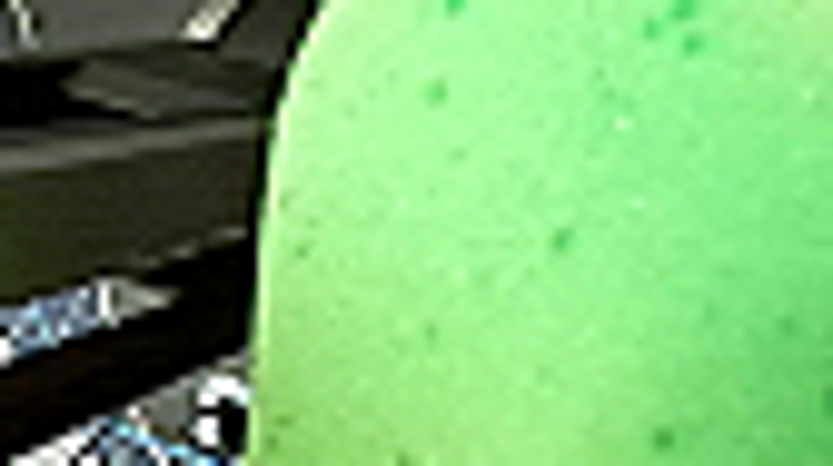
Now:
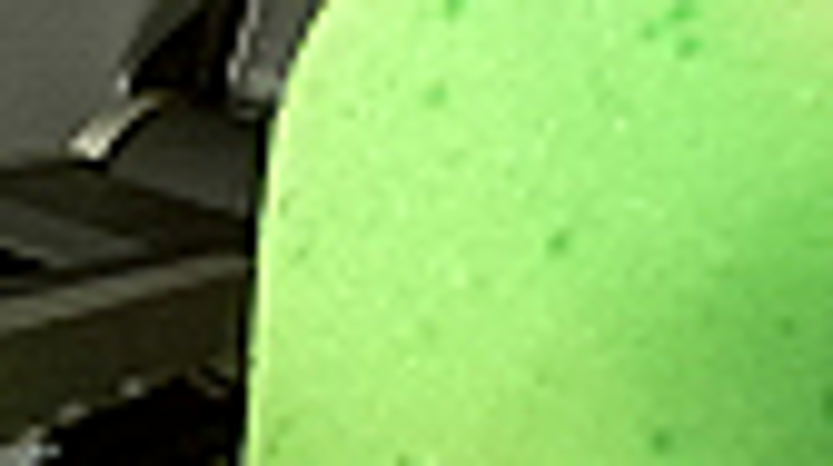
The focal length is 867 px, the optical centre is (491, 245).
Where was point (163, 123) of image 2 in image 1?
[271, 4]
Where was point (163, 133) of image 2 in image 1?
[270, 14]
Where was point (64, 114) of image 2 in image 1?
out of view
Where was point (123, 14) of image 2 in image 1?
out of view
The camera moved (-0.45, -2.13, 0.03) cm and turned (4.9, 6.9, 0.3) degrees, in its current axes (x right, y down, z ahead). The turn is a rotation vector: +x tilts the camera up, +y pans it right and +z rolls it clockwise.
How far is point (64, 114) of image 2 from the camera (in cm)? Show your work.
Same point in image 1: out of view, so can't triangulate
Estimated depth ≈ 47.5 cm
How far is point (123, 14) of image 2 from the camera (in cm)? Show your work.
Same point in image 1: out of view, so can't triangulate
Estimated depth ≈ 46.5 cm
